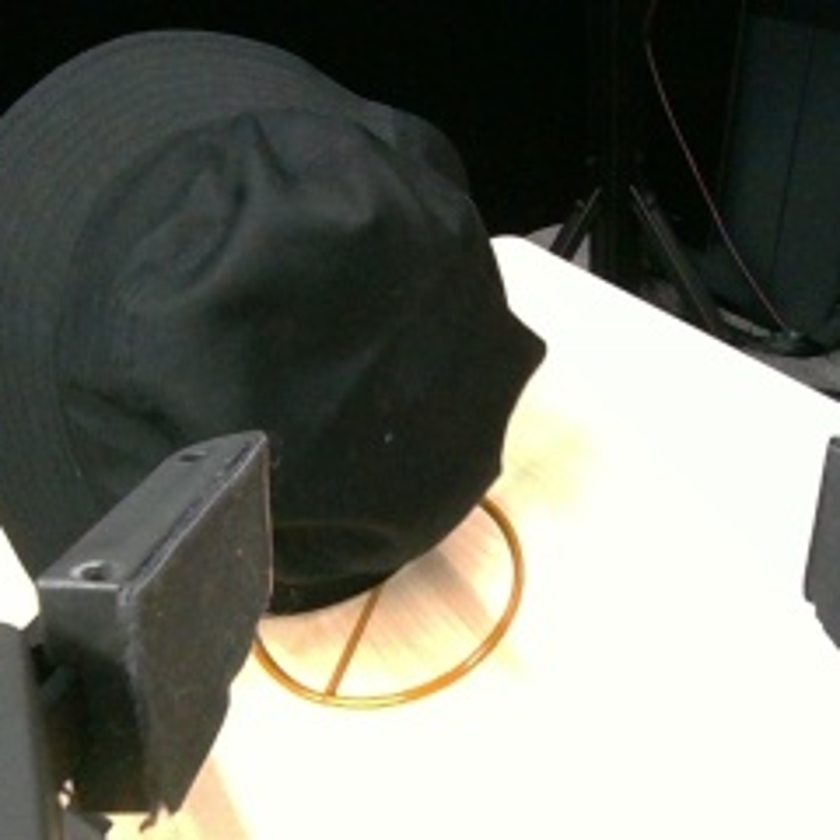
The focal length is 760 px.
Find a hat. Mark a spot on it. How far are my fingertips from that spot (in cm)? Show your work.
Where the fingertips would meet: at (524, 464), depth: about 11.2 cm
Hat: at (215, 271), depth: about 22.5 cm
Ahead = object depth - fingertip depth = 22.5 - 11.2 = 11.3 cm
Right of the fingertips: about -8.3 cm
Down from the fingertips: about -5.0 cm
Total distance = sqrt(ahead^2 + right^2 + down^2) = sqrt(11.3^2 + (-8.3)^2 + (-5.0)^2) = 14.9 cm
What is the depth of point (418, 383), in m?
0.26
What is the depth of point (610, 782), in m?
0.34
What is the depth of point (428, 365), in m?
0.26
